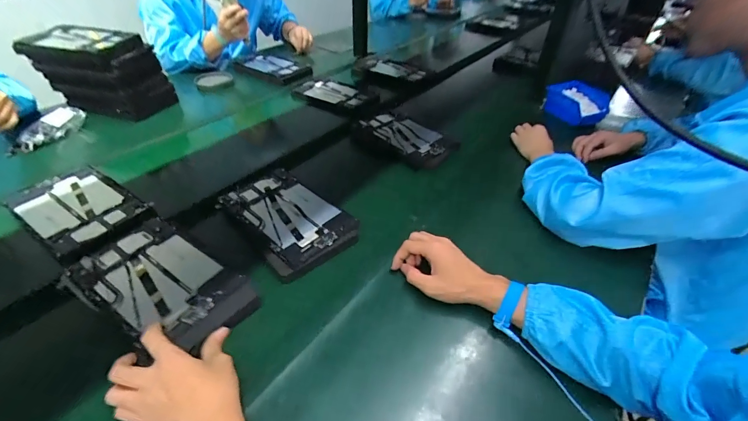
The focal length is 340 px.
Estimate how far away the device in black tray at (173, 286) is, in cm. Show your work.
Edge pixels: (60, 282), (261, 302)
Actual size: about 29.8 cm
Size in the image = sqrt((261 - 60)^2 + (302 - 282)^2) = 202 px
Depth = focal length * actual size / size in the image = 340 * 29.8 / 202 = 50.2 cm
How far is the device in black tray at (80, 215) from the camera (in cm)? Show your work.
Edge pixels: (6, 202), (154, 213)
Actual size: about 26.9 cm
Size in the image = sqrt((154 - 6)^2 + (213 - 202)^2) = 148 px
Depth = focal length * actual size / size in the image = 340 * 26.9 / 148 = 61.8 cm
